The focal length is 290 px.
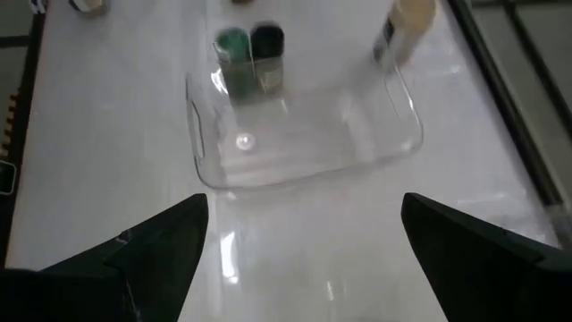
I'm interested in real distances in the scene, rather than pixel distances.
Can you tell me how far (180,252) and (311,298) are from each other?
0.32 metres

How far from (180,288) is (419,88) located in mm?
486

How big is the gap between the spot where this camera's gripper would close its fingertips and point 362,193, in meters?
0.32

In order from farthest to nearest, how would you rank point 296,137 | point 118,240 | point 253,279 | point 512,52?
point 512,52
point 296,137
point 253,279
point 118,240

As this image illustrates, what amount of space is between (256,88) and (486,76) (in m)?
0.38

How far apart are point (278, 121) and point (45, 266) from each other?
0.36 meters

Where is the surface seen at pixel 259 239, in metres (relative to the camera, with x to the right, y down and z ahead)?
(-0.032, 0.103, 0.385)

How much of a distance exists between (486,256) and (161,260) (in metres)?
0.08

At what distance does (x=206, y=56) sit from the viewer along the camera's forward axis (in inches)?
18.98

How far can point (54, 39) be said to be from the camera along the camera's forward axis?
0.49 metres

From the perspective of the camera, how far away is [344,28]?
510mm

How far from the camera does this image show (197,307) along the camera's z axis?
0.35m

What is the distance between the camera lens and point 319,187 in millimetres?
411

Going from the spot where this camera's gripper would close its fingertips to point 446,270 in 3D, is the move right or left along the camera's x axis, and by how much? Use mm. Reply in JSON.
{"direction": "right", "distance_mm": 38}

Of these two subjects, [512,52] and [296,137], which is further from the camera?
[512,52]

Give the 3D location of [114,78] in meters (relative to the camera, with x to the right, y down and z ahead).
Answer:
(-0.271, -0.132, 0.464)

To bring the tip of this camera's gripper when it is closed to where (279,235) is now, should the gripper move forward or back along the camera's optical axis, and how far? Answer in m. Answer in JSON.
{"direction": "forward", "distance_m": 0.277}

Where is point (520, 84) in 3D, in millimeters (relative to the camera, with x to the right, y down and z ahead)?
(1232, -398, 1504)

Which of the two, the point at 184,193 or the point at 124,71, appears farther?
the point at 124,71

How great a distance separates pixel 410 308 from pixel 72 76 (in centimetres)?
59.8

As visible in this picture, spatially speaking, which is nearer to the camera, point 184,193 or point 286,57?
point 184,193

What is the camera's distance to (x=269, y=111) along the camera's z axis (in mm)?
450

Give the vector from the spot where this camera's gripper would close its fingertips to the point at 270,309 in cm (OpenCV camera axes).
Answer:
(-2.7, 16.2, 24.7)

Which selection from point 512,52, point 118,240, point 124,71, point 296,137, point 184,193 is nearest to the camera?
point 118,240

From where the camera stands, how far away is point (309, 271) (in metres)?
0.37

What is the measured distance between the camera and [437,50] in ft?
1.64

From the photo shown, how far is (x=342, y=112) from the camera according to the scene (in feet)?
1.49
